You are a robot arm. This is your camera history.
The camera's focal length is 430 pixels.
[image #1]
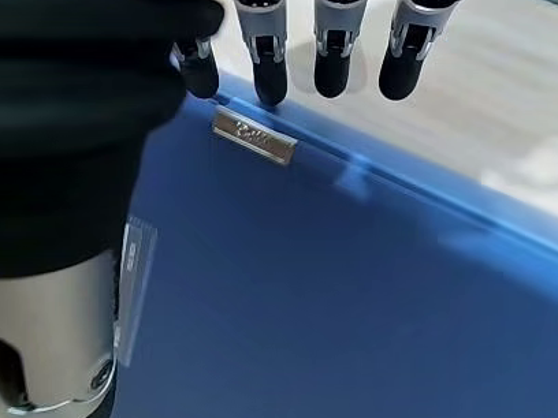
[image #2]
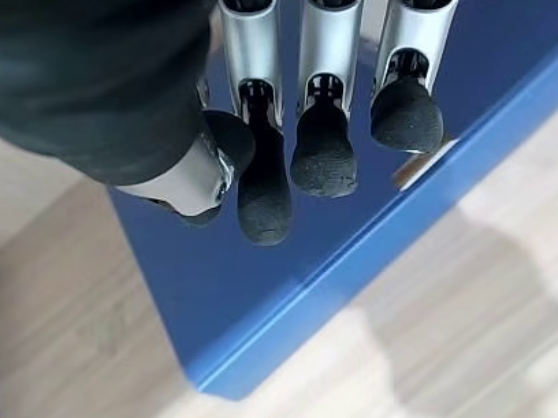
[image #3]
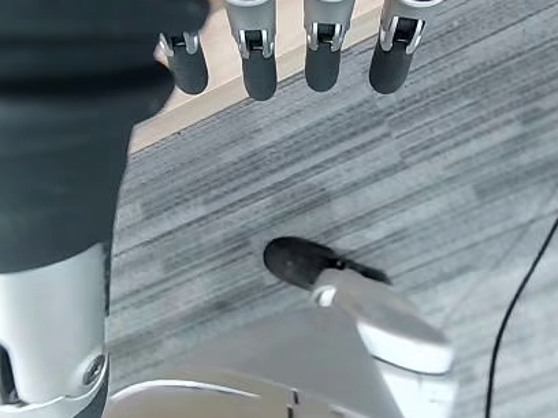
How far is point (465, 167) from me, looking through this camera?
62.8 cm.
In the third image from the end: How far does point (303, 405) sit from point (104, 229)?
18.6 cm.
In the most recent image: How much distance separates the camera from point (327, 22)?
16.1 cm.
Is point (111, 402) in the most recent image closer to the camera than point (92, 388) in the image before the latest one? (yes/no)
Yes.
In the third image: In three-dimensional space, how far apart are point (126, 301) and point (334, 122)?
43.2 cm.
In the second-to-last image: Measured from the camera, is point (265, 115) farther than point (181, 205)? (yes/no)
Yes.
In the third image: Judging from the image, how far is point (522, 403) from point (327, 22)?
60.3 cm.
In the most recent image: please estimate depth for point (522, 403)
58.8 cm.
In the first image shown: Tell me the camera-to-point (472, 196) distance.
15.1 cm.
